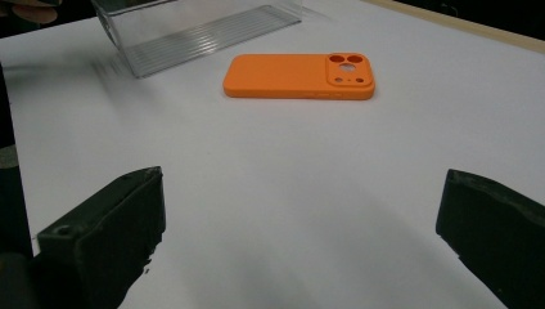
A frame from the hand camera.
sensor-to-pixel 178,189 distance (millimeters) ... 212
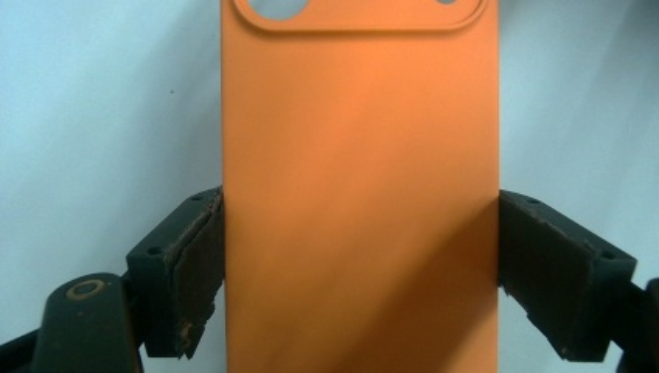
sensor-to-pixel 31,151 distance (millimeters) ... 134
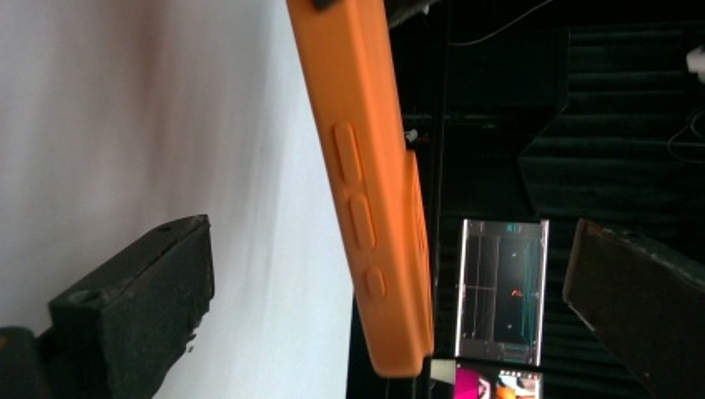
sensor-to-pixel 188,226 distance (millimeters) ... 78
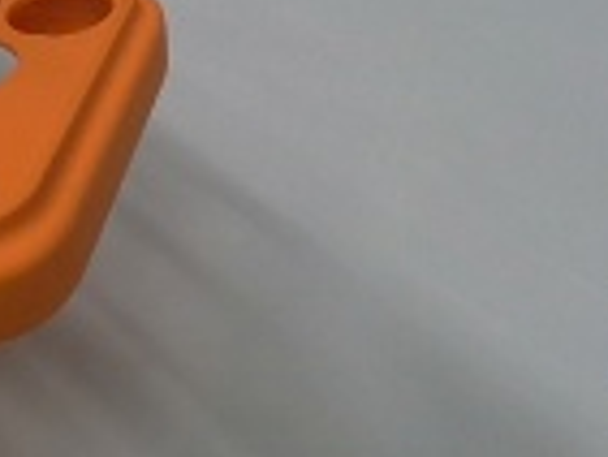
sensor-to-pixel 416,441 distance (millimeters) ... 182
